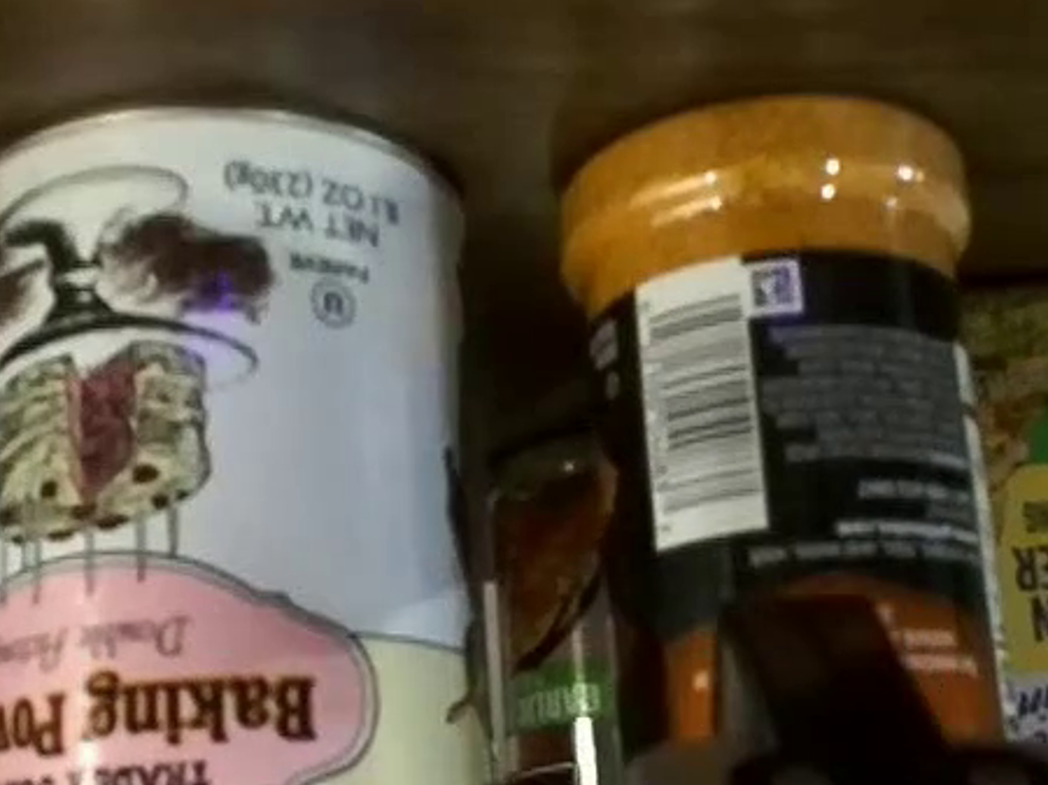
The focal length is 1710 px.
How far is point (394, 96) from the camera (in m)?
0.202
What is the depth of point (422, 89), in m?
0.200
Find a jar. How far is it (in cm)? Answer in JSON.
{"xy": [767, 215], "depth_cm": 20.2}
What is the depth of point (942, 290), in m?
0.209
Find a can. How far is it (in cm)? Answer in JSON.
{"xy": [220, 734], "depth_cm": 18.2}
